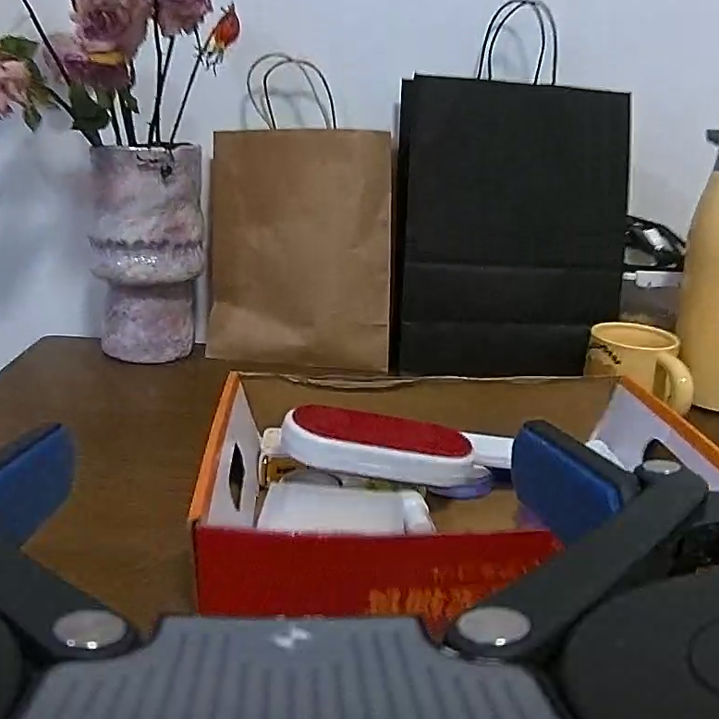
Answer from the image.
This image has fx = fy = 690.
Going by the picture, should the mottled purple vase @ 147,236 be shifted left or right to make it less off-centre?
right
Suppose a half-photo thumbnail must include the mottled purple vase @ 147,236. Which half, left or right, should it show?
left
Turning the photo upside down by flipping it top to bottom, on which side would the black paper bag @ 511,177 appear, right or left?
right
